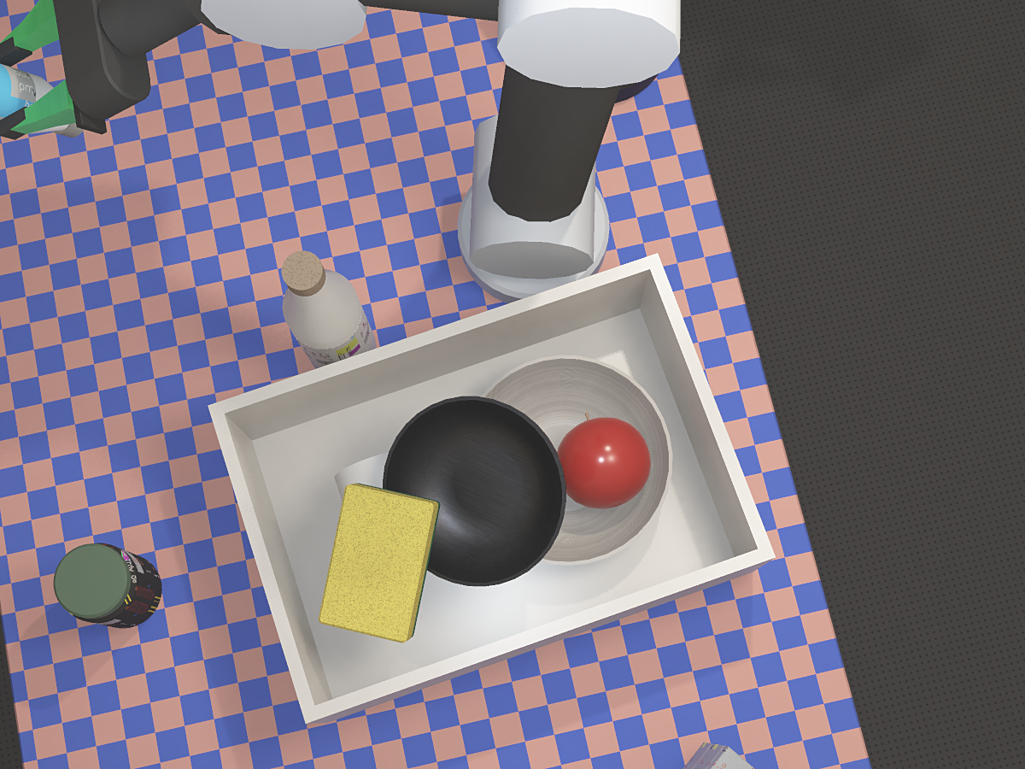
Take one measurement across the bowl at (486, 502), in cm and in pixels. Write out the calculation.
Real size ≈ 14.9 cm
Opposite edges: (434, 404), (525, 573)
Apparent size = √((525 - 434)² + (573 - 404)²) = 192 px
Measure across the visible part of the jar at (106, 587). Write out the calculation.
Real size ≈ 6.1 cm
Opposite edges: (98, 623), (117, 547)
Apparent size = √((117 - 98)² + (623 - 547)²) = 78 px
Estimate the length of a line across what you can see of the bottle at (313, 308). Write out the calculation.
Real size ≈ 5.8 cm
Opposite edges: (285, 320), (355, 292)
Apparent size = √((355 - 285)² + (320 - 292)²) = 75 px
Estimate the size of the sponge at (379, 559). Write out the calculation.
Real size ≈ 11.2 cm
Opposite edges: (364, 633), (393, 491)
Apparent size = √((393 - 364)² + (633 - 491)²) = 145 px
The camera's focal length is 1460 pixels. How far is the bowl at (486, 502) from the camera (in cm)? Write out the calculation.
Distance from the camera = focal length × real size / apparent size = 1460 × 14.9 / 192 = 113.3 cm
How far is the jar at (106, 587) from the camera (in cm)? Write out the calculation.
Distance from the camera = focal length × real size / apparent size = 1460 × 6.1 / 78 = 114.2 cm
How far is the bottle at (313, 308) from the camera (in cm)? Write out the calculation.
Distance from the camera = focal length × real size / apparent size = 1460 × 5.8 / 75 = 112.9 cm
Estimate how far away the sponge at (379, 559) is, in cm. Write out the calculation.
Distance from the camera = focal length × real size / apparent size = 1460 × 11.2 / 145 = 112.8 cm
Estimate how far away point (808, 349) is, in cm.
195.4
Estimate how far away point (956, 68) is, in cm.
204.0
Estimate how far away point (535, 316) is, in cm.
119.4
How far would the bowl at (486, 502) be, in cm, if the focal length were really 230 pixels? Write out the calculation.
Distance from the camera = focal length × real size / apparent size = 230 × 14.9 / 192 = 17.8 cm
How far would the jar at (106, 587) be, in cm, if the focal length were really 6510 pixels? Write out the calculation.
Distance from the camera = focal length × real size / apparent size = 6510 × 6.1 / 78 = 509.1 cm
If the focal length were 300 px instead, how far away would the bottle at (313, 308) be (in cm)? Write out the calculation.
Distance from the camera = focal length × real size / apparent size = 300 × 5.8 / 75 = 23.2 cm
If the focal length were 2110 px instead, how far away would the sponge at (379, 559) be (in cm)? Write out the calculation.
Distance from the camera = focal length × real size / apparent size = 2110 × 11.2 / 145 = 163.0 cm
